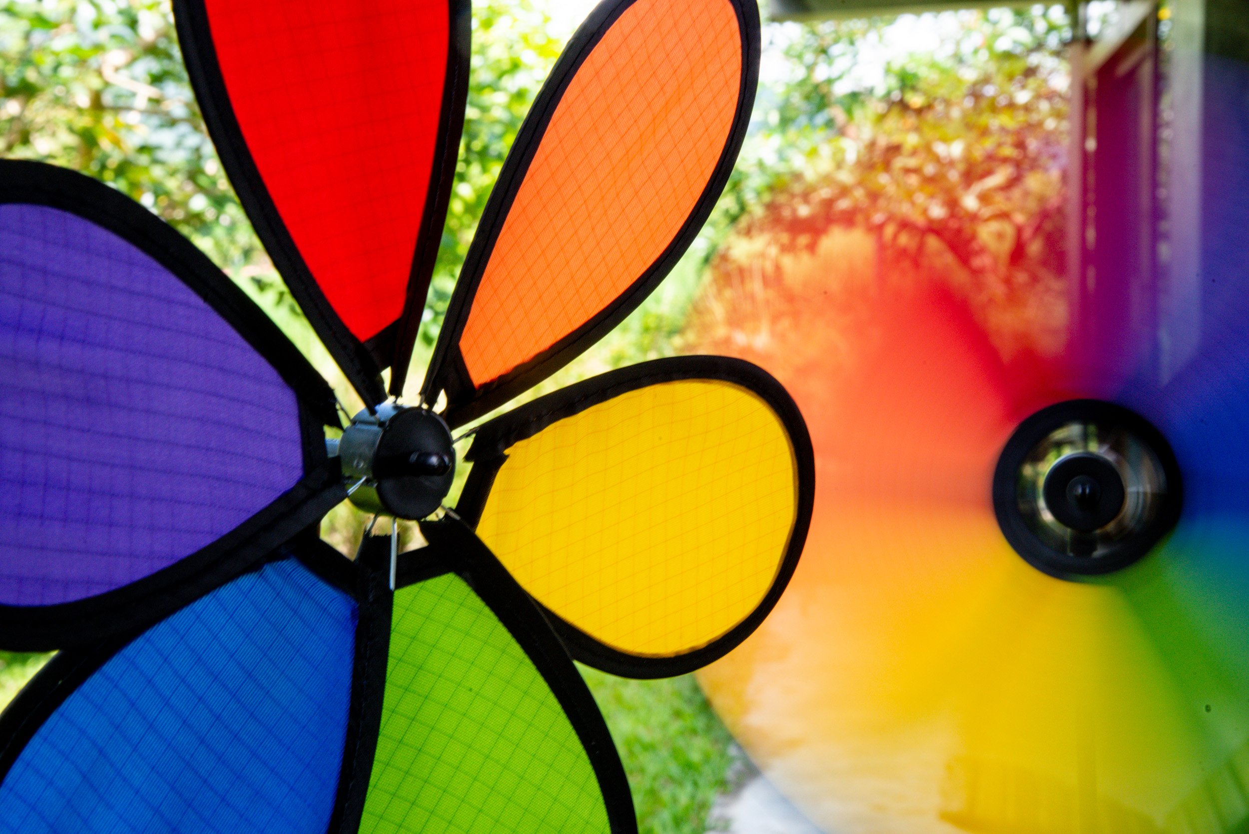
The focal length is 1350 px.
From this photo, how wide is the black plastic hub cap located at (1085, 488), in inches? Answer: 2.0 inches
